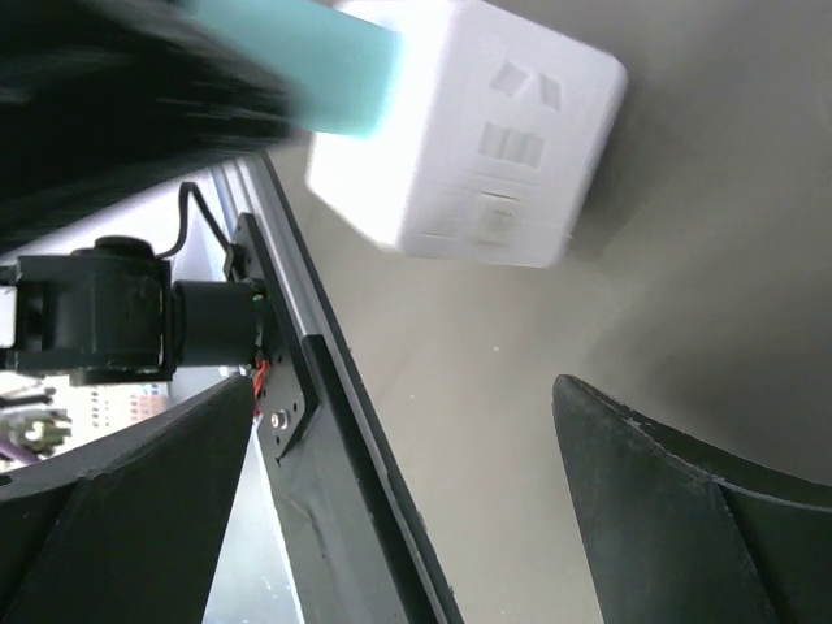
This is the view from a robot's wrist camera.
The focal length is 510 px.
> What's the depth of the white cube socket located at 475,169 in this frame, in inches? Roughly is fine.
Around 5 inches
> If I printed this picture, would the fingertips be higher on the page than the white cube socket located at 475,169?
No
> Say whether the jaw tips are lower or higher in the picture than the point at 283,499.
Higher
